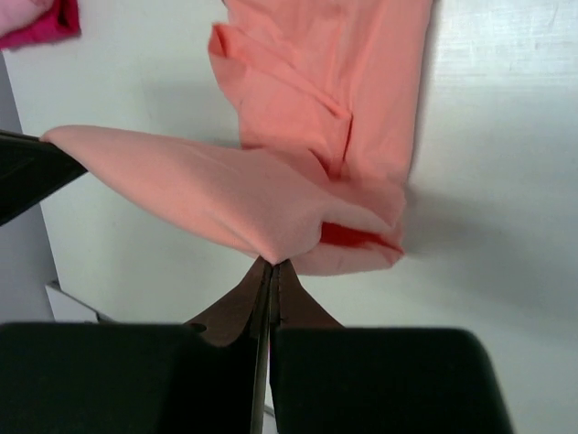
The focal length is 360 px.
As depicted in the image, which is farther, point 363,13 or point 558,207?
point 363,13

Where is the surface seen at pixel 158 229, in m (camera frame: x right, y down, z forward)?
(-0.187, 0.018, 0.512)

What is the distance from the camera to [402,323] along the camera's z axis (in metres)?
0.344

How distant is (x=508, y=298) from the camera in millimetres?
285

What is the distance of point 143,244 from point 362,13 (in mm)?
437

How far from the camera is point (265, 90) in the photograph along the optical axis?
0.336 meters

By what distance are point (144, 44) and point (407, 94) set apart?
0.321 meters

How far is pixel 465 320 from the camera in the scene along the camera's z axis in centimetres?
30.8

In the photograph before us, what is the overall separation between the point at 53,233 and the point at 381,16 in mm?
722

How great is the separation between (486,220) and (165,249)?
1.357ft

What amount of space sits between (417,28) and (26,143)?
10.97 inches

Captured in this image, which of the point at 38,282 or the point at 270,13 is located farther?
the point at 38,282

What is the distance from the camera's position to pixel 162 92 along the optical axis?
0.428m

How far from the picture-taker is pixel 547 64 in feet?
0.759

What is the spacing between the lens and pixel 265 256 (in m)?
0.136

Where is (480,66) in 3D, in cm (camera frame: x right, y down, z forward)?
(13.5, -10.6, 25.1)

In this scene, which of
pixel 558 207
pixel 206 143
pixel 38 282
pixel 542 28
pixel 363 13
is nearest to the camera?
pixel 542 28

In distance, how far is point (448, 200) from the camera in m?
0.289

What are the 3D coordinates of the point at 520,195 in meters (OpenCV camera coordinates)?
(0.170, -0.016, 0.260)

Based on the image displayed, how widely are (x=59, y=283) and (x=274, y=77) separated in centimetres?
70.9

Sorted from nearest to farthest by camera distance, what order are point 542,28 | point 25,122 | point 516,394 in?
point 542,28 < point 516,394 < point 25,122

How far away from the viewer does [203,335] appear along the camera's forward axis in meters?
0.068

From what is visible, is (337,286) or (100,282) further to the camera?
(100,282)
